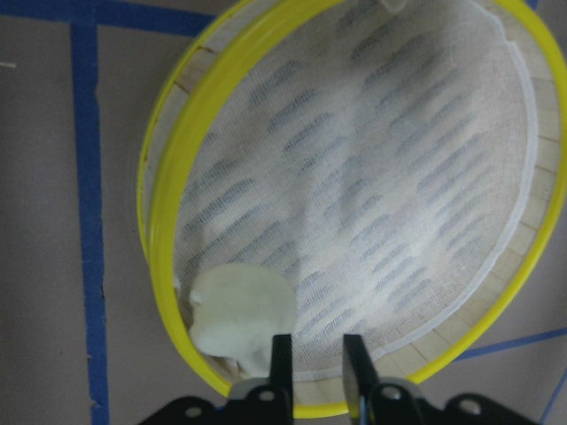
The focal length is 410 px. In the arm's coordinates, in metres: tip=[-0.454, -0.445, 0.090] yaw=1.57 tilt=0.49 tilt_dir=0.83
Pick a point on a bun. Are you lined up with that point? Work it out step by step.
Bun: at (240, 316)
Going straight down, the gripper lands at: (269, 284)
Offset right in the picture: about -0.018 m
Offset up in the picture: about -0.006 m
Picture right, in the arm's axes = (cos(yaw), sin(yaw)) = (cos(1.57), sin(1.57)) = (0.001, 1.000)
Picture up, in the arm's axes = (-sin(yaw), cos(yaw)) = (-1.000, 0.001)
Move = offset right * picture right + offset up * picture up = -0.018 * (0.001, 1.000) + (-0.006) * (-1.000, 0.001) = (0.006, -0.018) m
New position = tip + move = (-0.454, -0.445) + (0.006, -0.018) = (-0.448, -0.463) m
Length of the move = sqrt(0.006^2 + (-0.018)^2) = 0.019 m
Lined up (within 0.02 m)? 0.019 < 0.02, so yes
